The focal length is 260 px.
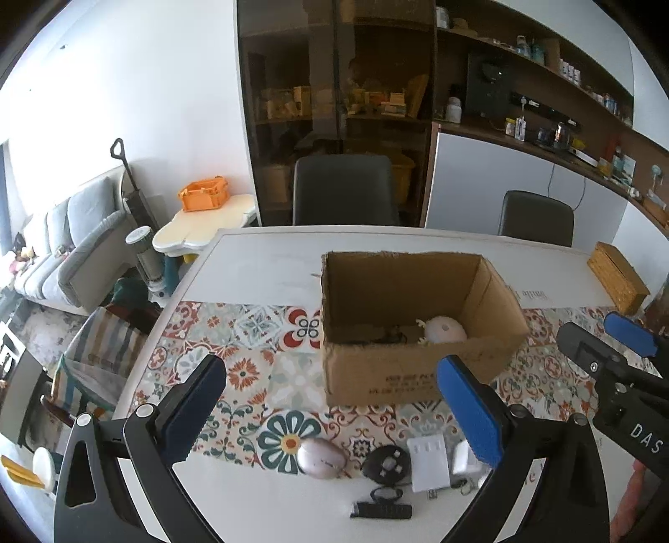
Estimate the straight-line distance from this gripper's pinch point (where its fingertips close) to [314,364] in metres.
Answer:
0.263

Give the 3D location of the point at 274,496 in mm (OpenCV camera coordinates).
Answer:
(-69, 260, 228)

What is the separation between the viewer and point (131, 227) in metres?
1.473

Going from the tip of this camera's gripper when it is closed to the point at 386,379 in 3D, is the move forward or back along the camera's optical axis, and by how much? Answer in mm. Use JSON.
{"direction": "forward", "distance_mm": 129}

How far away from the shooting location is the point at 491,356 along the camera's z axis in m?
0.236

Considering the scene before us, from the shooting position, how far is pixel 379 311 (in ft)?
1.285

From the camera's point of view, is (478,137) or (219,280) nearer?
(219,280)

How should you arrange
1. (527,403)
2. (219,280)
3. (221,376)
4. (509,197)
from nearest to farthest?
(221,376) < (527,403) < (219,280) < (509,197)

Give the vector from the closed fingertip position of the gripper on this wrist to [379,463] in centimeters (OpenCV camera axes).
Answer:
(5.5, 17.2, 11.0)

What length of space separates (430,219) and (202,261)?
96.2 centimetres

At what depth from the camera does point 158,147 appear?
4.292ft

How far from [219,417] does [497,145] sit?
1277mm

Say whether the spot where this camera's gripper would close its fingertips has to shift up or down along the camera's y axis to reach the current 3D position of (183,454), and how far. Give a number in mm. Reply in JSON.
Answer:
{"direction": "down", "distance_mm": 22}

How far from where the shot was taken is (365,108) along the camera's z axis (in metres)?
0.971

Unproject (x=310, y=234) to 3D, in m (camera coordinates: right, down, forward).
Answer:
(-0.055, -0.126, 0.651)

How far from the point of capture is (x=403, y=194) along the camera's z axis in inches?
48.49

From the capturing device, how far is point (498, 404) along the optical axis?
2.64 inches

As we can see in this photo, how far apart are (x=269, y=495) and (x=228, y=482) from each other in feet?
0.190

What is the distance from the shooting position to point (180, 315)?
0.454m

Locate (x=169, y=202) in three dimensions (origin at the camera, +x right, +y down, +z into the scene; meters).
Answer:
(-1.224, -0.616, 1.589)

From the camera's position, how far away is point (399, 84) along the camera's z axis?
875 millimetres

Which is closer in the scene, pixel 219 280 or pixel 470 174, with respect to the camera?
pixel 219 280

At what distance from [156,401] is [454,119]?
147.3 centimetres

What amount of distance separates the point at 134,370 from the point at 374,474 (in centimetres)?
43.0

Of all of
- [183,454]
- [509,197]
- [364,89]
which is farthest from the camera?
[364,89]

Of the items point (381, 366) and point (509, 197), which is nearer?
point (381, 366)

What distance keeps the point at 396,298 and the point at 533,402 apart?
11.72 inches
